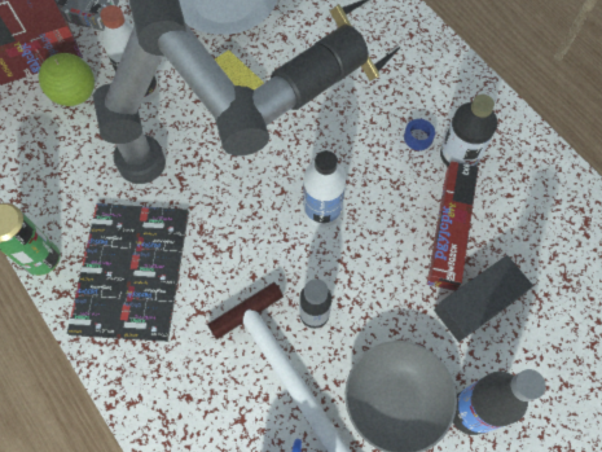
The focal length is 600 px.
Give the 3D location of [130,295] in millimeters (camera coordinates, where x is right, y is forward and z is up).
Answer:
(-239, 857, -99)

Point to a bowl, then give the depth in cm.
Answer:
(400,398), 80.1 cm

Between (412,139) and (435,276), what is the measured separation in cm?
23.9

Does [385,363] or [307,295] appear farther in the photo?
[385,363]

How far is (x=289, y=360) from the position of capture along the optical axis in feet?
2.65

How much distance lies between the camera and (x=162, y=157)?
36.58 inches

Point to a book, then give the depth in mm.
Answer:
(130, 273), 870 mm

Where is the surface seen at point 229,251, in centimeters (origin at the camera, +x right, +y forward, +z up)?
(-10.5, 89.3, -3.8)

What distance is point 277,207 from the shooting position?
36.33 inches

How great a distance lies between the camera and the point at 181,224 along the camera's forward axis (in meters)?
0.90

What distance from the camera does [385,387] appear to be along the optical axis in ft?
2.65

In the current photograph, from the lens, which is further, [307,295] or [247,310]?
[247,310]

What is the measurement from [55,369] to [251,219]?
2.871ft

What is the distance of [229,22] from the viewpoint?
1.06 meters

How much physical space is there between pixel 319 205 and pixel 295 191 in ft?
0.33

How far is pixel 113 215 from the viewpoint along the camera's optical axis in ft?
2.98

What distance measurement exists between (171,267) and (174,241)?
4.0cm

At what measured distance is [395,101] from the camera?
1002 mm
